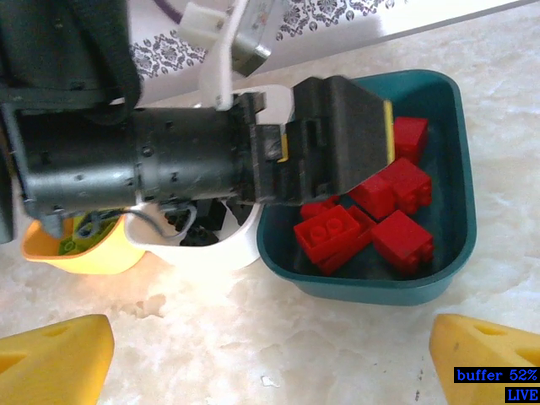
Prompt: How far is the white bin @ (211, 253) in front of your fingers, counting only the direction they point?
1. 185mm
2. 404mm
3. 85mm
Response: 1

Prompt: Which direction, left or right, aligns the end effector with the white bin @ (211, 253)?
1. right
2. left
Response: 2

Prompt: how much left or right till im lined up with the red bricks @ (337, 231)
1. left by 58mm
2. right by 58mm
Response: 2

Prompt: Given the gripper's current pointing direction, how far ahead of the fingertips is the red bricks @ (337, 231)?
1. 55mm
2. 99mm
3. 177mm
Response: 3

